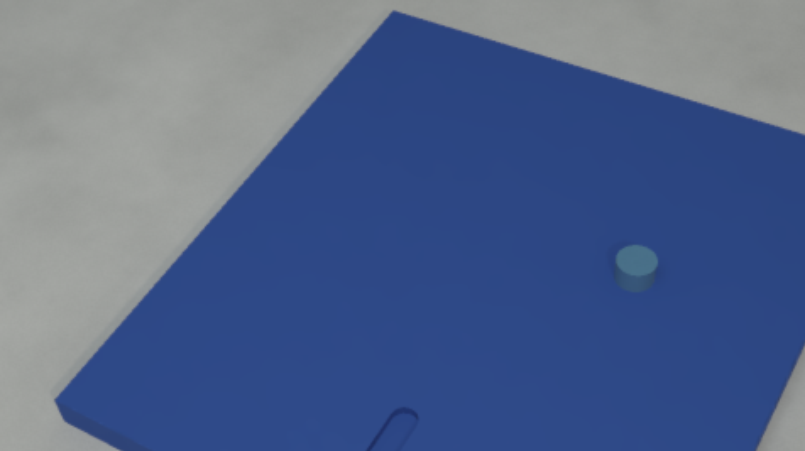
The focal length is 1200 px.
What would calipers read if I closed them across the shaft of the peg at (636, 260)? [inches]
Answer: About 0.5 in
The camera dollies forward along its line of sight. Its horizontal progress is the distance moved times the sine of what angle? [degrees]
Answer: About 43°
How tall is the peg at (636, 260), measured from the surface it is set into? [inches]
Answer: About 0.3 in
